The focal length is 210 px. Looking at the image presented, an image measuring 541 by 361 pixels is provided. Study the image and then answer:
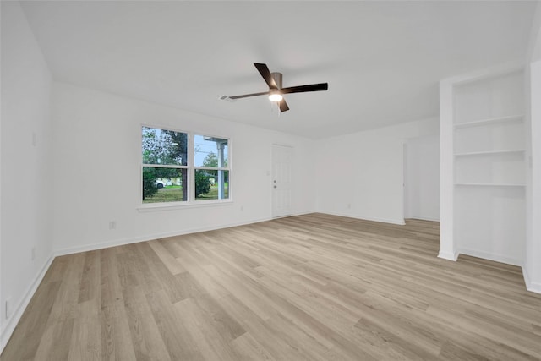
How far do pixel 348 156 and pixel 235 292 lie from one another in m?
5.29

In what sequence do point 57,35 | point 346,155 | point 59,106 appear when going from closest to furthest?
point 57,35
point 59,106
point 346,155

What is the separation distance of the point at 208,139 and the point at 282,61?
8.79 ft

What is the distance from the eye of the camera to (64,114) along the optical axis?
303cm

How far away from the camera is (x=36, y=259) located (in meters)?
2.19

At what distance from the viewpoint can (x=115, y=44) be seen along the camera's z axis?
2156mm

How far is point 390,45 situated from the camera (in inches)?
84.4

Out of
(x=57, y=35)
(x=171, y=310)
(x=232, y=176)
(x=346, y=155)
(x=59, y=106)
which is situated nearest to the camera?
(x=171, y=310)

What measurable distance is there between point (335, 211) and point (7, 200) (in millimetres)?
6460

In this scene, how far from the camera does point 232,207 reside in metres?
4.86

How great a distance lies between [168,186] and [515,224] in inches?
210

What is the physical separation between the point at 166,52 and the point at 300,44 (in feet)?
4.86

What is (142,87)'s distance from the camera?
315 cm

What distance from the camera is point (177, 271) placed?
8.03 ft

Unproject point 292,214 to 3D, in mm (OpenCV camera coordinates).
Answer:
(664, 1042, 6363)

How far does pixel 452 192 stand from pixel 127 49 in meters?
4.36

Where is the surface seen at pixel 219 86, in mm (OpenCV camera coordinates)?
(-765, -1404, 3090)

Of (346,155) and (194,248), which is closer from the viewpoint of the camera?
(194,248)

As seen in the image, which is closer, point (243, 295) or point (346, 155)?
point (243, 295)

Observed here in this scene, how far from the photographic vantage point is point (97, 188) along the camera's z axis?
326cm

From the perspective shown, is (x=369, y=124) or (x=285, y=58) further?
(x=369, y=124)

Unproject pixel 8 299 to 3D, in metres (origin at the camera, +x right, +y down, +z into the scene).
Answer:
(-1.93, 0.88, 1.52)

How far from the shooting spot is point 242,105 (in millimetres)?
3828
